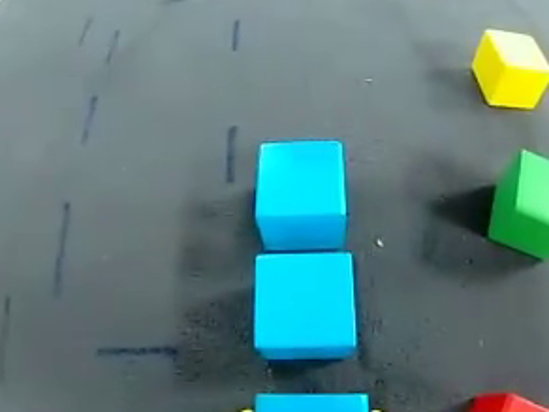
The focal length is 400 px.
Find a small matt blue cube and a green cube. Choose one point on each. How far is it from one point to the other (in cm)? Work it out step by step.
Small matt blue cube: pixel (303, 290), depth ≈ 12.0 cm
Green cube: pixel (538, 200), depth ≈ 12.8 cm
Difference in the image plane ≈ 9.2 cm
Depth difference = 12.8 - 12.0 = 0.8 cm
Distance = √(difference in the image plane² + depth difference²) = √(9.2² + 0.8²) = 9.2 cm
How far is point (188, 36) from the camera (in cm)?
20.4
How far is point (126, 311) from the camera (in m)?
0.148
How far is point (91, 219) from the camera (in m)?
0.163
